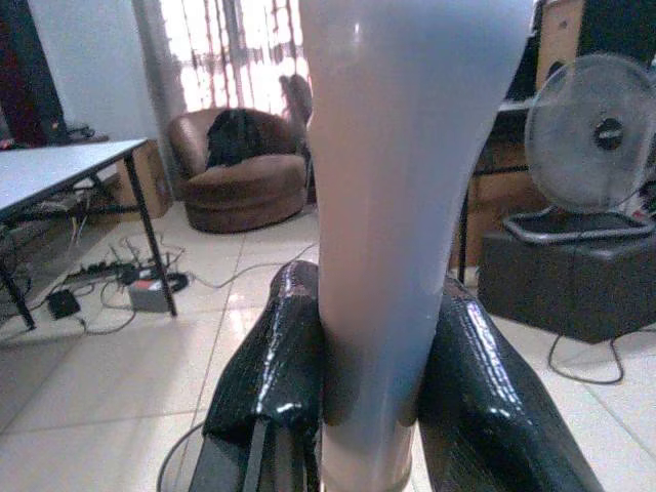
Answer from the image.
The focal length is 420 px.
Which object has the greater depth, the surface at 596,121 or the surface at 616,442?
The surface at 596,121.
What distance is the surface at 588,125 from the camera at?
Around 110.0cm.
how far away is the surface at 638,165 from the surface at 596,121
Around 18.0cm.
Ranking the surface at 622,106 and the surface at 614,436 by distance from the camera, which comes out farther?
The surface at 622,106.
